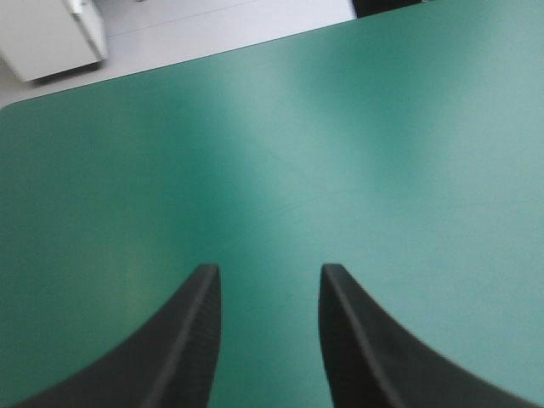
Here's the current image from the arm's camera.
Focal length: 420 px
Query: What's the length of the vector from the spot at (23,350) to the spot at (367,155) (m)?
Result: 0.410 m
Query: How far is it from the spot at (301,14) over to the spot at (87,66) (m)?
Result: 1.192 m
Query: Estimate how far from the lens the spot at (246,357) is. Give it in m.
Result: 0.374 m
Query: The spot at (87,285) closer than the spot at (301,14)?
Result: yes
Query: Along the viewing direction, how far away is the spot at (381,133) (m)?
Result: 0.511 m
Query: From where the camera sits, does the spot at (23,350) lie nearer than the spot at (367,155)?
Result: yes
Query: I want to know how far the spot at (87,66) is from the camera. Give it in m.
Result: 2.299 m
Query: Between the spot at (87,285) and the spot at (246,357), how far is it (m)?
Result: 0.190 m
